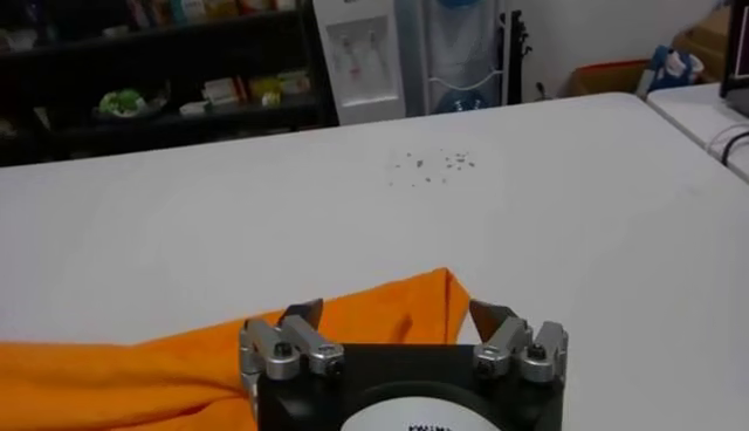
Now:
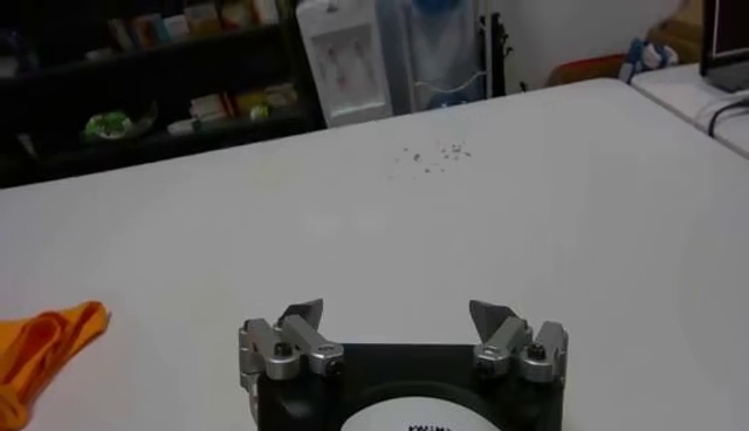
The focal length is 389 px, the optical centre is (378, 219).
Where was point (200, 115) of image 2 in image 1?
[213, 98]
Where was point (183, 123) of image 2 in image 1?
[195, 105]
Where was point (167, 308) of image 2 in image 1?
[164, 304]
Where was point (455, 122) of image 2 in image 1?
[464, 129]
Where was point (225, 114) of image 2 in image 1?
[237, 98]
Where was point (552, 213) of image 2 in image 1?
[554, 234]
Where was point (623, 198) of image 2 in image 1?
[626, 224]
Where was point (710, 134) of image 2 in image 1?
[723, 161]
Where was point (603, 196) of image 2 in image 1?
[606, 219]
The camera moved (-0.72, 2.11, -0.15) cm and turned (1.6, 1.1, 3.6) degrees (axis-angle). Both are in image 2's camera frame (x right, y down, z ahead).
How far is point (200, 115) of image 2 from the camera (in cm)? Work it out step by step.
Match in image 1: (213, 98)
Lens distortion: small
Without the rotation = (213, 98) rotated by (-1.6, -1.1, -3.6) degrees = (199, 120)
Parallax in y = 120 - 115 = 5 px, too small to triangulate
Depth: about 189.5 cm
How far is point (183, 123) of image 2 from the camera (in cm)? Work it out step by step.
Match in image 1: (195, 105)
Lens distortion: small
Without the rotation = (195, 105) rotated by (-1.6, -1.1, -3.6) degrees = (181, 128)
Parallax in y = 128 - 123 = 5 px, too small to triangulate
Depth: about 187.5 cm
